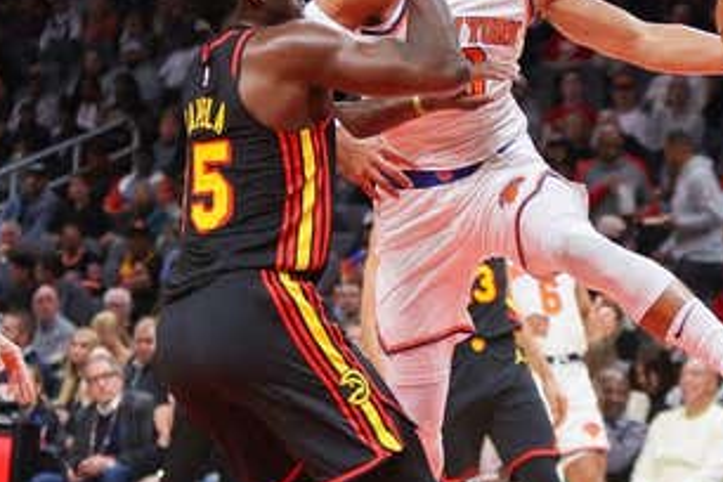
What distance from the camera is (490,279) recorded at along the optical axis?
9895 millimetres

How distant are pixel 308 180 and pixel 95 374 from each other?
948 centimetres

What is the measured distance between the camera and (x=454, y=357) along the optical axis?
9.94 metres

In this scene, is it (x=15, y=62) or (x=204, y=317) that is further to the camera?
(x=15, y=62)

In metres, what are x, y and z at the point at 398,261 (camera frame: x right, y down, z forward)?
(0.12, 0.07, 7.75)

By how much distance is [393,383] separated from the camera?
311 inches

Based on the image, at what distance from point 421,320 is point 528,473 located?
2.10m

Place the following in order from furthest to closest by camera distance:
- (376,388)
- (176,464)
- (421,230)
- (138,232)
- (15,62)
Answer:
(15,62) > (138,232) > (176,464) > (421,230) > (376,388)

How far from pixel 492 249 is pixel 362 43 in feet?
5.73

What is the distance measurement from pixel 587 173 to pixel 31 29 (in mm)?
8941

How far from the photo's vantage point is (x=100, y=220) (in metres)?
20.2

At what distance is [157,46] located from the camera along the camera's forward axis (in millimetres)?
22475

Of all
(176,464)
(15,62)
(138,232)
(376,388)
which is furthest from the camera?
(15,62)

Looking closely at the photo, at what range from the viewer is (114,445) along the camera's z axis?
15.2 m

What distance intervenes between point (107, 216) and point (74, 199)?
1.12 feet

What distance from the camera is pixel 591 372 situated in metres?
14.3

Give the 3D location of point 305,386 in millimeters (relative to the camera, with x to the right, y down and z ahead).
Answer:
(-139, 363, 5904)

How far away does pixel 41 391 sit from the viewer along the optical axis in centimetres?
1636

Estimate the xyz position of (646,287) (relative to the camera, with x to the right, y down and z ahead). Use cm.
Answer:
(84, 14, 698)

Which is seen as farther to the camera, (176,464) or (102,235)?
(102,235)

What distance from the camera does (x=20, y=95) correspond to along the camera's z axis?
23.5 m

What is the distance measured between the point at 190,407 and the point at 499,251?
5.25ft

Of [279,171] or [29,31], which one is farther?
[29,31]
